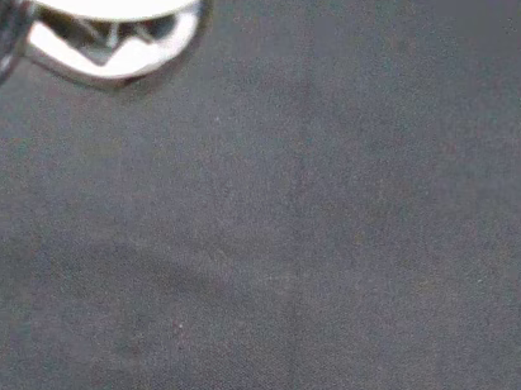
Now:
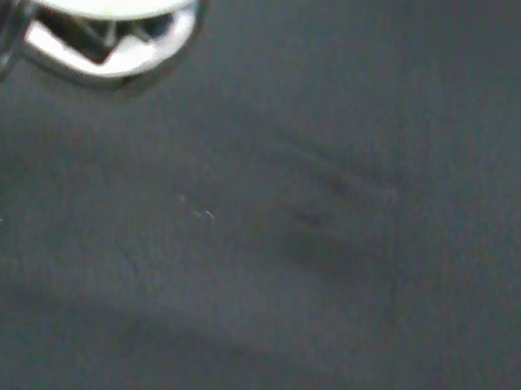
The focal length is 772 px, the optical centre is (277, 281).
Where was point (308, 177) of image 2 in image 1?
[137, 281]
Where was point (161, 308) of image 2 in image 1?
out of view
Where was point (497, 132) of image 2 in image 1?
[462, 152]
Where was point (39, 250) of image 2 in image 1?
out of view
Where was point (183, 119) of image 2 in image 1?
out of view
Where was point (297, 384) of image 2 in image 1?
out of view
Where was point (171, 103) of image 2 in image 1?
out of view
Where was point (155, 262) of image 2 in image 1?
out of view
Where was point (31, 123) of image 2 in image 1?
out of view
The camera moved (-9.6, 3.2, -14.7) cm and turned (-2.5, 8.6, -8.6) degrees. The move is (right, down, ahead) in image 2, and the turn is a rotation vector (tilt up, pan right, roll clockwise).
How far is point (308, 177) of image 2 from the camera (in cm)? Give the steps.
Same point in image 1: (137, 281)
Lens distortion: small
With the camera's turn undone = (137, 281) rotated by (2.5, -8.6, 8.6) degrees = (17, 216)
Parallax in x = 17 - 308 = -291 px
Pixels from centre = 17 - 277 = -260 px
Depth = (focal length * move right - pixels from centre * move ahead) / parallax = (772 * (-9.6) - (-260) * (-14.7)) / (-291) = (-7411.2 - 3822) / (-291) = -11233.2 / (-291) = 38.6 cm
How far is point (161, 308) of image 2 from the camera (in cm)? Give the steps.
Same point in image 1: out of view, so can't triangulate
Depth by eye ~ 32.2 cm
